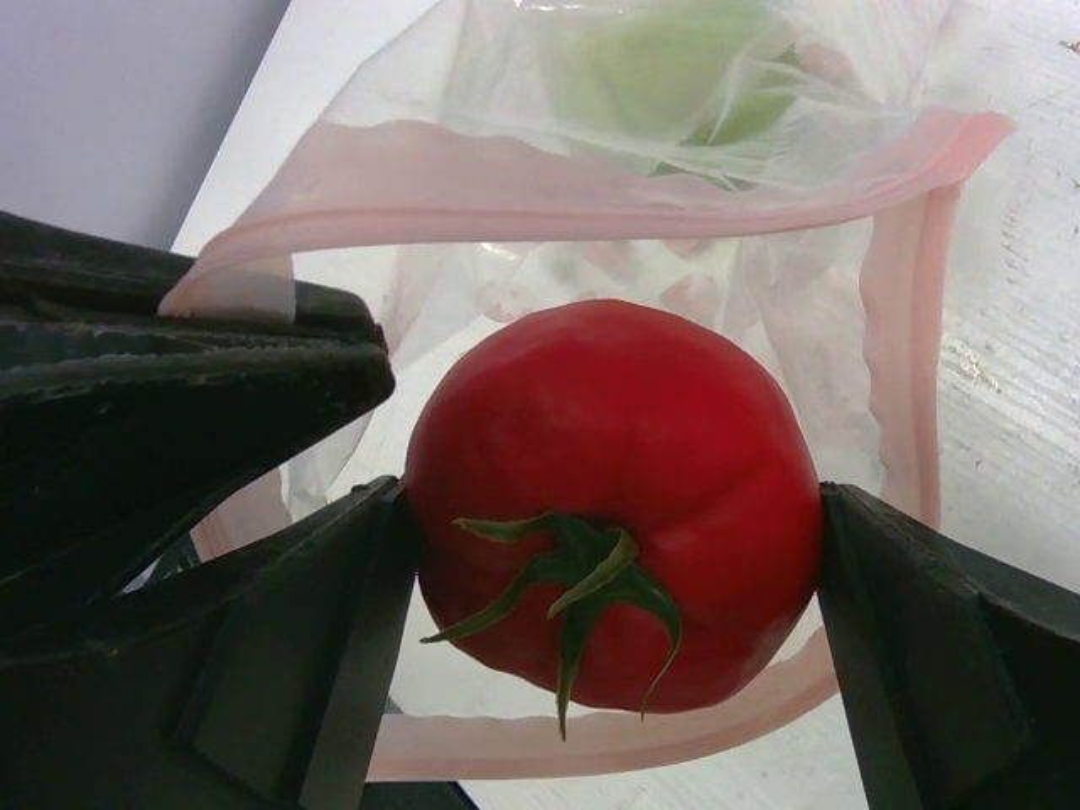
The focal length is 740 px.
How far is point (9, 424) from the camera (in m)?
0.075
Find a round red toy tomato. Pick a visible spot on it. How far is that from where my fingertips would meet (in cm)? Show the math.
Where the fingertips would meet: at (614, 494), depth ≈ 14.9 cm
Round red toy tomato: at (628, 424), depth ≈ 11.2 cm
Ahead = object depth − fingertip depth = 11.2 − 14.9 = -3.7 cm
Right of the fingertips ≈ 0.3 cm
Down from the fingertips ≈ -1.5 cm
Total distance = √(ahead² + right² + down²) = √((-3.7)² + 0.3² + (-1.5)²) = 4.0 cm
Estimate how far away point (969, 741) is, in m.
0.084
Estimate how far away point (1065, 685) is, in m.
0.066
